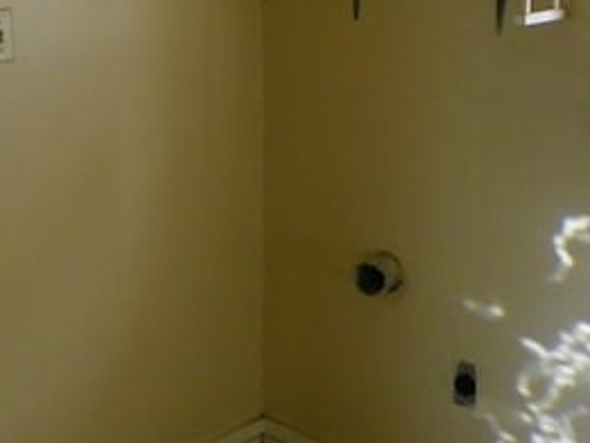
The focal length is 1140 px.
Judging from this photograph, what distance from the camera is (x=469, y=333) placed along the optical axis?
268 cm

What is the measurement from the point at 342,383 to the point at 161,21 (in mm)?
1053

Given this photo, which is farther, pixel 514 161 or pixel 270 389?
pixel 270 389

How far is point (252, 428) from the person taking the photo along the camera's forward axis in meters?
3.22

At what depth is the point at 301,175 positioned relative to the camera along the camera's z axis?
2.93 metres

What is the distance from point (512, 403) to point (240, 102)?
0.99m

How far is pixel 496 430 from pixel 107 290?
3.18 ft

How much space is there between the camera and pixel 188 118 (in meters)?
2.79

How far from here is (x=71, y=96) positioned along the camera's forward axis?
2511mm

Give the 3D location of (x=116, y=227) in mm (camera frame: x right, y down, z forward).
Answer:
(-424, 13, 2697)

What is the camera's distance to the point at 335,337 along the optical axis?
2997 mm

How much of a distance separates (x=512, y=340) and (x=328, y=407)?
65 centimetres

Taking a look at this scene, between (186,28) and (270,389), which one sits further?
(270,389)

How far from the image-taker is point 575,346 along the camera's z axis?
2.49 meters

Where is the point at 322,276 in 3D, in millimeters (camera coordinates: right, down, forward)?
(69, 143, 2980)

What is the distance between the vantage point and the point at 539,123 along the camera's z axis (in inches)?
95.0

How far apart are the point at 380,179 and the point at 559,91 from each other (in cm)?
54

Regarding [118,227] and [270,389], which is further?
[270,389]

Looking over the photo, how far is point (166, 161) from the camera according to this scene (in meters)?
2.77

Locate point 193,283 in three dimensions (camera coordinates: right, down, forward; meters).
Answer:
(-0.26, 0.16, 2.95)

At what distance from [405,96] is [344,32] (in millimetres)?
223
